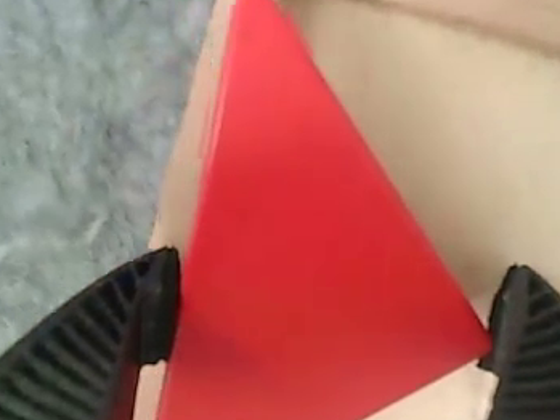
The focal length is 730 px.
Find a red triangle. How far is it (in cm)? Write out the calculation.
Pixel: (300, 239)
Edge pixels: (188, 247), (466, 298)
Span in pixels = sqrt((466 - 188)^2 + (298 - 247)^2) = 283 px
Physical span ≈ 4.3 cm
Depth = focal length * physical span / span in pixels = 730 * 4.3 / 283 = 11.1 cm
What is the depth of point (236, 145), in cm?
10.8
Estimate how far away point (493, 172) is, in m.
0.12
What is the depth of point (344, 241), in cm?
11.0
